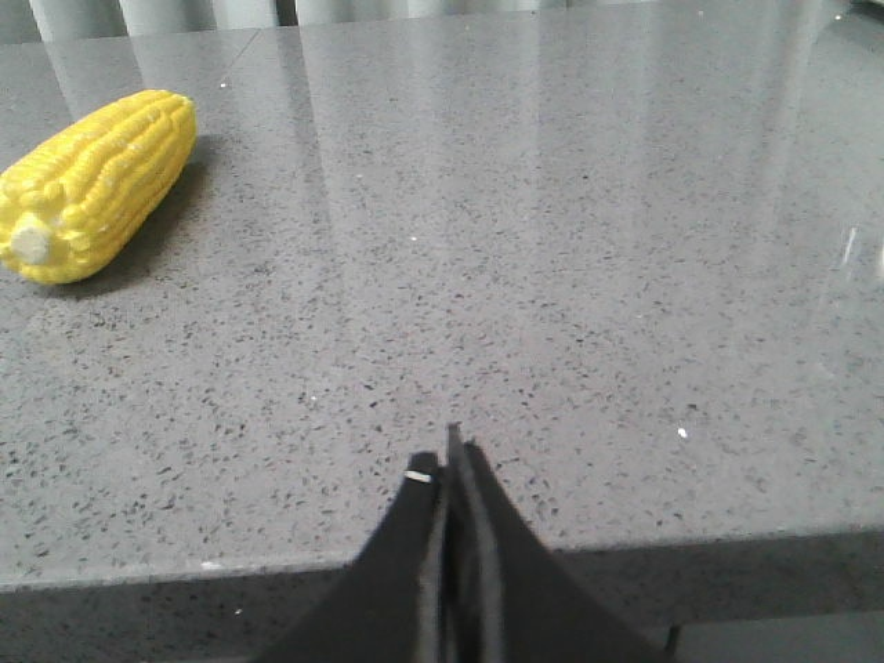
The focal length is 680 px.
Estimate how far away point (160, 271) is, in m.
0.289
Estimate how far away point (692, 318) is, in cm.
24.2
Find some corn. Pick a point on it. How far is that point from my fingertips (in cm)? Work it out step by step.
Where the fingertips would meet: at (455, 502), depth ≈ 11.7 cm
Corn: at (78, 196), depth ≈ 26.0 cm
Ahead = object depth − fingertip depth = 26.0 − 11.7 = 14.3 cm
Right of the fingertips ≈ -14.0 cm
Down from the fingertips ≈ -7.7 cm
Straight-line distance = √(ahead² + right² + down²) = √(14.3² + (-14.0)² + (-7.7)²) = 21.4 cm
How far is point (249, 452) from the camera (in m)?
0.199
